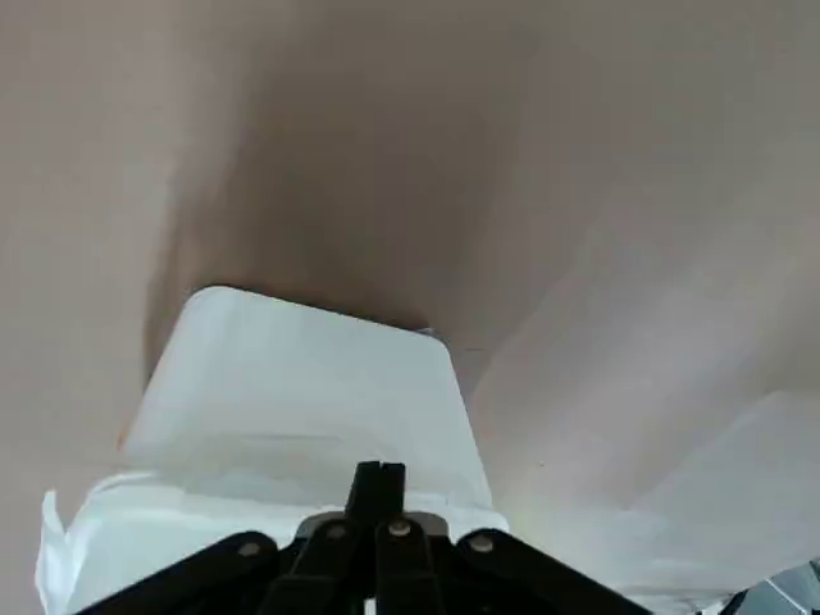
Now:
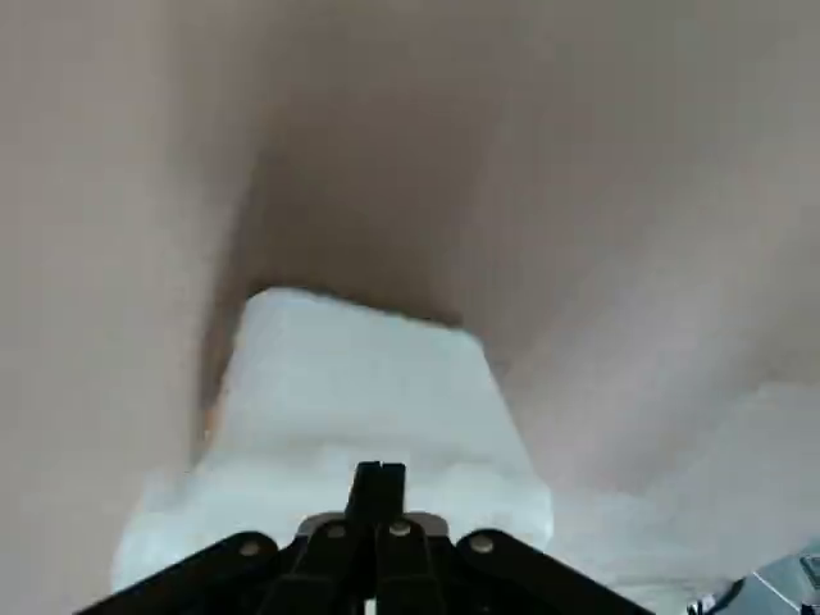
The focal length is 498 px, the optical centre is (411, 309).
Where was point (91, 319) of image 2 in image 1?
[23, 318]
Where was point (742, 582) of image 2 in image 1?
[744, 594]
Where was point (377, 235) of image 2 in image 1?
[324, 230]
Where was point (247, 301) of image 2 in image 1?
[188, 299]
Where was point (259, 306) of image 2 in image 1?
[202, 304]
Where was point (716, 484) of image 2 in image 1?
[712, 497]
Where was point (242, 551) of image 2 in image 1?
on the gripper
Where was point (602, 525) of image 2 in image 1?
[591, 536]
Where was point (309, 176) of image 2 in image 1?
[243, 165]
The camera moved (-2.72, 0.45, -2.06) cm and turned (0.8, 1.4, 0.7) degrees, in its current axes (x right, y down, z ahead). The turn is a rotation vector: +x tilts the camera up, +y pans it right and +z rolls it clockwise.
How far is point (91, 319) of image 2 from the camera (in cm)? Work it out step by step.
Match in image 1: (23, 318)
Lens distortion: small
Without the rotation = (23, 318) rotated by (-0.8, -1.4, -0.7) degrees = (3, 330)
Disparity in x = 3 − 91 = -88 px
Pixels from centre = 3 − 411 = -408 px
Depth = (focal length × move right − pixels from centre × move ahead) ÷ disparity = (498 × (-2.72) − (-408) × (-2.06)) ÷ (-88) = (-1354.56 − 840.48) ÷ (-88) = -2195.04 ÷ (-88) = 24.9 cm
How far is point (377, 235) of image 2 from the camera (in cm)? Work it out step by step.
Match in image 1: (324, 230)
Lens distortion: small
Without the rotation = (324, 230) rotated by (-0.8, -1.4, -0.7) degrees = (311, 238)
Disparity in x = 311 − 377 = -66 px
Pixels from centre = 311 − 411 = -100 px
Depth = (focal length × move right − pixels from centre × move ahead) ÷ disparity = (498 × (-2.72) − (-100) × (-2.06)) ÷ (-66) = (-1354.56 − 206) ÷ (-66) = -1560.56 ÷ (-66) = 23.6 cm
